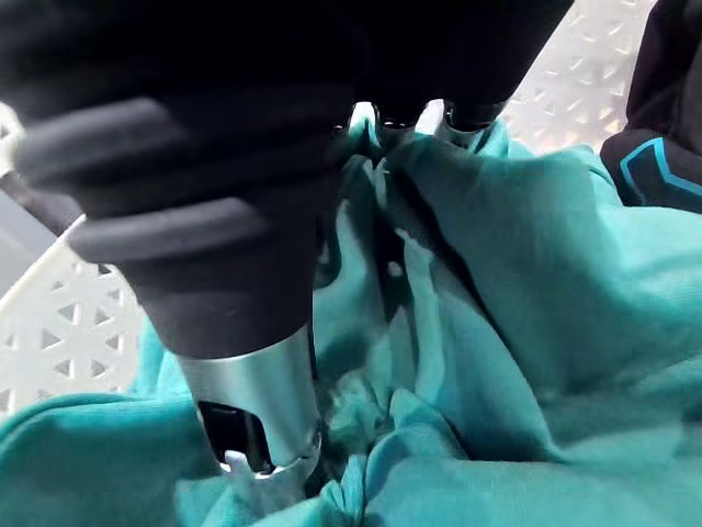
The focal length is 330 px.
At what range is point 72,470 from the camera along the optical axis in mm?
68

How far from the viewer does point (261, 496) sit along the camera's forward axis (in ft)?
0.229

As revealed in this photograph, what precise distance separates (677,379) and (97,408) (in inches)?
4.96

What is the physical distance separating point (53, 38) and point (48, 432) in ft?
0.233

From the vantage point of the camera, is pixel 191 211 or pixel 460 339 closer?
pixel 191 211

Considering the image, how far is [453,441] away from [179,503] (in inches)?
2.61

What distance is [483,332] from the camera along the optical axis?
0.264 feet

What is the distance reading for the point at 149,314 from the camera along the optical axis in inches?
2.26

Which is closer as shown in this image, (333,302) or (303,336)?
(303,336)

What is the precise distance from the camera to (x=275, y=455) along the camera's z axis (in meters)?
0.066

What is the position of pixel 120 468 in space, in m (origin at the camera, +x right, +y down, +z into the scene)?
(-0.049, 0.043, 0.073)

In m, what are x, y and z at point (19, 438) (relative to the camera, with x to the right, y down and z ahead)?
(-0.063, 0.032, 0.063)

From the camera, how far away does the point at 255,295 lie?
0.055 meters

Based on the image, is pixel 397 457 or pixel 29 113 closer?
pixel 29 113

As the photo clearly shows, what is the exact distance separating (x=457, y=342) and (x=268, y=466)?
0.053 meters

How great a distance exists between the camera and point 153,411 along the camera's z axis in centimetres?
7.7

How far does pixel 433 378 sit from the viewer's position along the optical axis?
0.293 feet

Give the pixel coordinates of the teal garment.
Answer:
[527,253]
